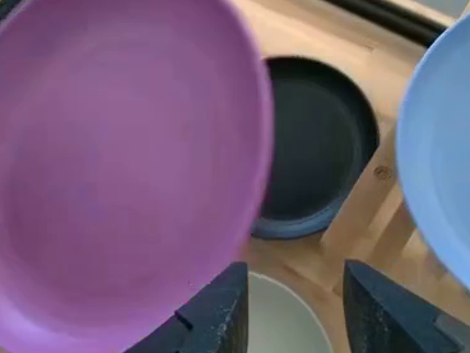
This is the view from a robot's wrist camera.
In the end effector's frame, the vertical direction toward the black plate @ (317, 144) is down.
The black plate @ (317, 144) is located 34.0 cm from the end effector's fingertips.
